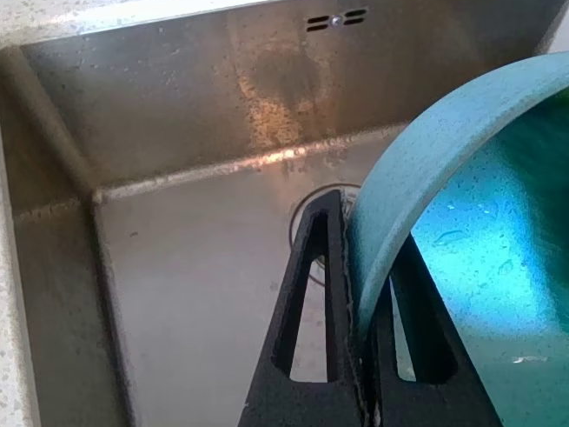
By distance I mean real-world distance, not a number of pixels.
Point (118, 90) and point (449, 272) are 0.350m apart.
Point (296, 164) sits 0.590m from the camera.
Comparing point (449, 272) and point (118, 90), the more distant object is point (118, 90).
